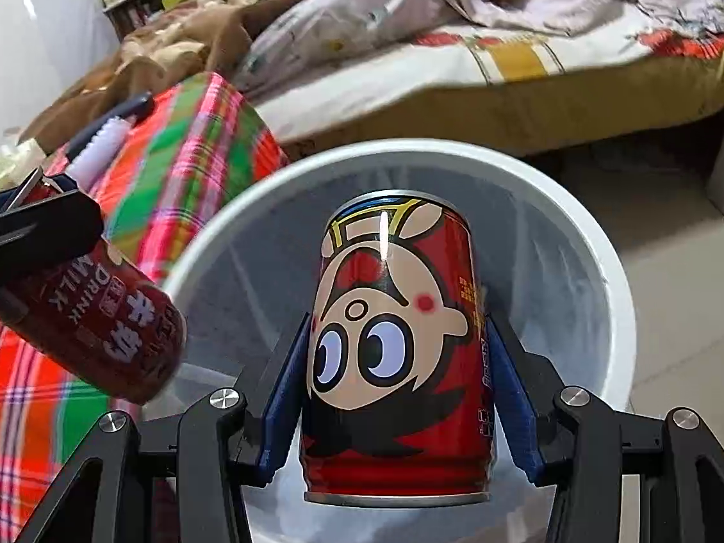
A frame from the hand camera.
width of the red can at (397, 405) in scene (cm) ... 4.6
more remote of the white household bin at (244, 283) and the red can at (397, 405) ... white household bin
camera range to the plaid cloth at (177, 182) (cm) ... 28.6
